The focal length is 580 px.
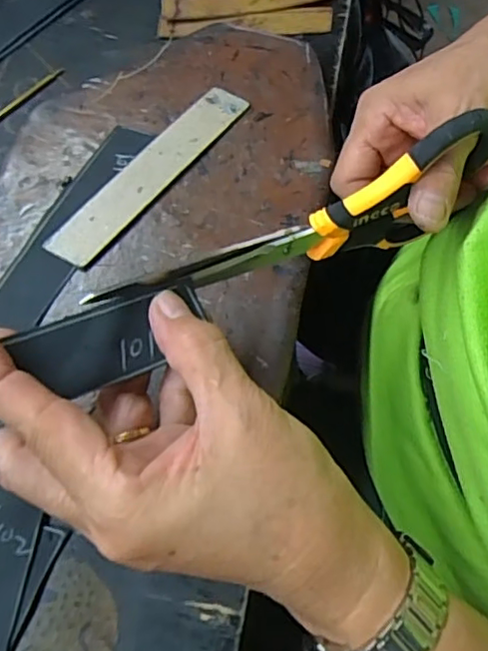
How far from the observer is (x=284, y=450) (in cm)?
20.4

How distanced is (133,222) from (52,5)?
0.642 feet

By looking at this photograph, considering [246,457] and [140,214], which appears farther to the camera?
[140,214]

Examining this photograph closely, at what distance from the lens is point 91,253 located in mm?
297

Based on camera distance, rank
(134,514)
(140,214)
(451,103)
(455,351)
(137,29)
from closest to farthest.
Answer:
(134,514)
(451,103)
(455,351)
(140,214)
(137,29)

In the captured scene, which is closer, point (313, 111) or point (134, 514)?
point (134, 514)

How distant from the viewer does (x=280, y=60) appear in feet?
1.10

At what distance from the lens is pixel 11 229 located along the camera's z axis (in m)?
0.31

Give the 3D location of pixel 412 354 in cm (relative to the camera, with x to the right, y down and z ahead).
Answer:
(9.5, 1.5, 32.6)

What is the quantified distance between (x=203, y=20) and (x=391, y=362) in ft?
0.84

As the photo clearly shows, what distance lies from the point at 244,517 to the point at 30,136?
9.55 inches

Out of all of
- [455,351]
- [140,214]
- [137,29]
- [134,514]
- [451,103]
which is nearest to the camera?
[134,514]

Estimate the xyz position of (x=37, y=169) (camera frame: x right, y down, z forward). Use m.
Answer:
(-0.112, -0.087, 0.318)

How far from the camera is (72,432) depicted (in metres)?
0.20

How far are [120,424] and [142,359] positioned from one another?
2.6cm

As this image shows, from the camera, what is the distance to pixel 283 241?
0.802 feet

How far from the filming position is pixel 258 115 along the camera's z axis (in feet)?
1.06

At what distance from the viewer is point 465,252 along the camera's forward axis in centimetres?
24.4

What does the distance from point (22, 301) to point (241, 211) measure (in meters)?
0.12

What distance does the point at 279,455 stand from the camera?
20.3 cm

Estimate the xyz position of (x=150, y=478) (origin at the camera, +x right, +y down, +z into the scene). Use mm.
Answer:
(-29, 47, 198)

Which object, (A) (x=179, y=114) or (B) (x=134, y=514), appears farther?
(A) (x=179, y=114)

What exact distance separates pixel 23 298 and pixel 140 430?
10.2 cm
